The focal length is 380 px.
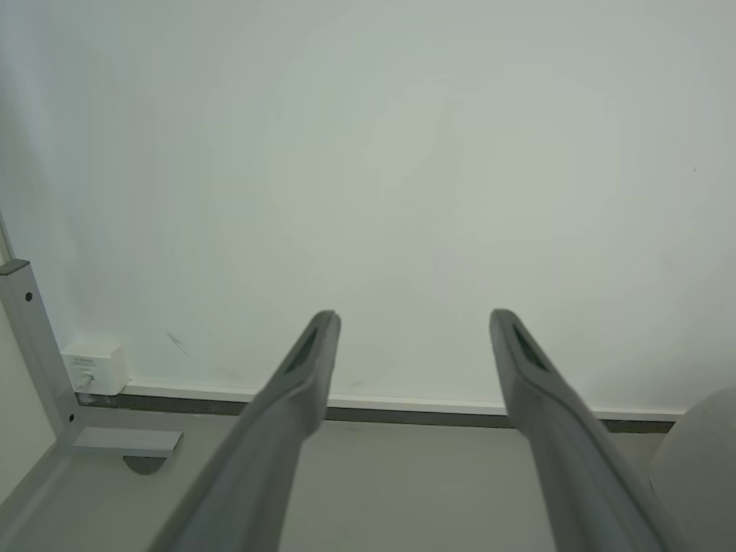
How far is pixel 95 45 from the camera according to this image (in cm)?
53.3

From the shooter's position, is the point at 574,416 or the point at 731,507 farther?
the point at 731,507

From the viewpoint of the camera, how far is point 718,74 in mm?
506

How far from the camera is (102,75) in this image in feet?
1.797

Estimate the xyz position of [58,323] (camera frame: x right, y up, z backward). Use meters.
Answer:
(-0.561, -0.087, -0.709)

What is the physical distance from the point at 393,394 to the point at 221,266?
1.350 ft

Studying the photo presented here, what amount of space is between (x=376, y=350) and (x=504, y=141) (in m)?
0.431

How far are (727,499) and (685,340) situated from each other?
36.8cm

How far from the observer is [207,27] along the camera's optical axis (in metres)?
0.521

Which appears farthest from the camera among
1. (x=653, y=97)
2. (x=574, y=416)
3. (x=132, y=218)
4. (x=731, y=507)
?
(x=132, y=218)

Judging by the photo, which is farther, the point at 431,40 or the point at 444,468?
the point at 444,468

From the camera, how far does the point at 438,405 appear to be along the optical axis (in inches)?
30.05

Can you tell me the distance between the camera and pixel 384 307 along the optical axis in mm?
682

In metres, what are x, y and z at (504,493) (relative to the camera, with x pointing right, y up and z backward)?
(0.255, -0.408, -0.654)

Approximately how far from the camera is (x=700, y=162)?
21.97 inches

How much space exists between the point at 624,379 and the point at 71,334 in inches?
43.51

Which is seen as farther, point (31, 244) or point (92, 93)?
point (31, 244)

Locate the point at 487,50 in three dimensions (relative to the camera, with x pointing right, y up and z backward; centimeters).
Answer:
(16.8, 31.7, -51.6)

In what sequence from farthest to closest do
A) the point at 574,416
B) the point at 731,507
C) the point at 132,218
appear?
the point at 132,218 > the point at 731,507 > the point at 574,416

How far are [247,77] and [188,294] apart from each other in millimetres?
369

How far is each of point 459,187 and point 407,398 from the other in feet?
1.442

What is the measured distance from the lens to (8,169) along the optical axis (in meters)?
0.602

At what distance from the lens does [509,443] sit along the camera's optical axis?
76.0 cm
